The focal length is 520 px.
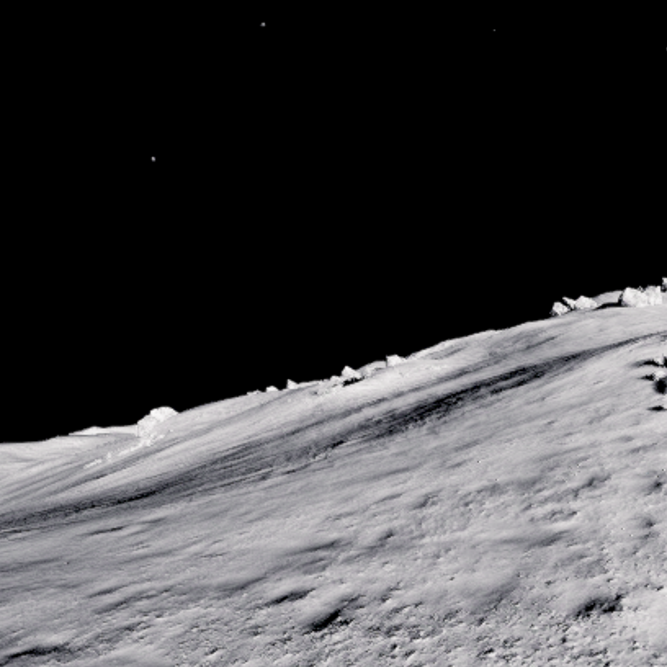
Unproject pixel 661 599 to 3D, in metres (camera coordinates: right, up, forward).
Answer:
(3.61, -2.95, 5.38)

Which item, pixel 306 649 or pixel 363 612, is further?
pixel 363 612

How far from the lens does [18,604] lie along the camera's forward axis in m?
9.42

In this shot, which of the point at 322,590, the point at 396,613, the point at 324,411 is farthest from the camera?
the point at 324,411

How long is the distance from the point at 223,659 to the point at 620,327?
4885 centimetres

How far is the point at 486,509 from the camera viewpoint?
9124mm

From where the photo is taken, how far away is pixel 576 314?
72605 millimetres

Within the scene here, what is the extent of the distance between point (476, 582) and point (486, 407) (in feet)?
40.7

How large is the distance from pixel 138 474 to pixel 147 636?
3411 cm

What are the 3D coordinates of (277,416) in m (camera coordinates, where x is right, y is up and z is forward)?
(-5.06, -7.78, 46.85)

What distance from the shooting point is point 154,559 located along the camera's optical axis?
35.0 ft

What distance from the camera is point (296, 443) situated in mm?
28978

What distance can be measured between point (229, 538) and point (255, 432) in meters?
32.6

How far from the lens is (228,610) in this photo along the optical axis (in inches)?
288

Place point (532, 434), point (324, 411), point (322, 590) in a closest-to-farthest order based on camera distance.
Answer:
point (322, 590)
point (532, 434)
point (324, 411)

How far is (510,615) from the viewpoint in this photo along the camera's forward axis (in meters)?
5.68

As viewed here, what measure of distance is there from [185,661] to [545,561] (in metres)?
4.89

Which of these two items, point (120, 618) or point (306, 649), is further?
point (120, 618)

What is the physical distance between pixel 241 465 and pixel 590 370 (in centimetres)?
1686

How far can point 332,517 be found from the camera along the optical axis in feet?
35.1

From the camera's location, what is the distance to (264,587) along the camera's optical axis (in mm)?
7844

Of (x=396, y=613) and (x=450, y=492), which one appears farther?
(x=450, y=492)

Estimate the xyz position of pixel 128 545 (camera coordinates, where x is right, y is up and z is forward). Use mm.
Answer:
(-5080, -5320, 12583)
